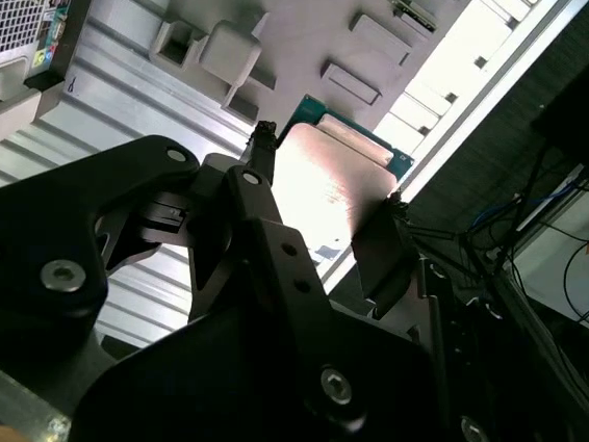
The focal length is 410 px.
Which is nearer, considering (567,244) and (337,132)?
(337,132)

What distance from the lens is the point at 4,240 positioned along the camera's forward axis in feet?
0.21

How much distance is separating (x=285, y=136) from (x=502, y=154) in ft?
4.55

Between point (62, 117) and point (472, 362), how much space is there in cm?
43.8

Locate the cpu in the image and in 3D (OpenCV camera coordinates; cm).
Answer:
(329, 181), at (1.2, -1.3, 14.1)

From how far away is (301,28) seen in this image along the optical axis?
0.36 metres

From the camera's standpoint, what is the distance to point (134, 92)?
392mm

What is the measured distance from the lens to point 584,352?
1.69 metres

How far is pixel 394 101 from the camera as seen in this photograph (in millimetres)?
390

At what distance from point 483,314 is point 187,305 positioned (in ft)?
1.56

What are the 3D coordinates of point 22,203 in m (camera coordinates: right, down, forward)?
(-0.047, -0.003, 0.070)

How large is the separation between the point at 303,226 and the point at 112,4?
0.32 metres

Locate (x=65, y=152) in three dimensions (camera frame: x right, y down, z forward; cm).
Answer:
(-23.9, -7.2, 42.5)

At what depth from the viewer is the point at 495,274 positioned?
117.2 cm

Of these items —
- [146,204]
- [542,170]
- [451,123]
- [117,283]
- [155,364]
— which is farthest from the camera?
[542,170]

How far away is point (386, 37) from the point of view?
0.35 m

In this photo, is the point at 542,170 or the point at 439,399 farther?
the point at 542,170

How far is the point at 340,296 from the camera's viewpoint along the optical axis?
1.66m
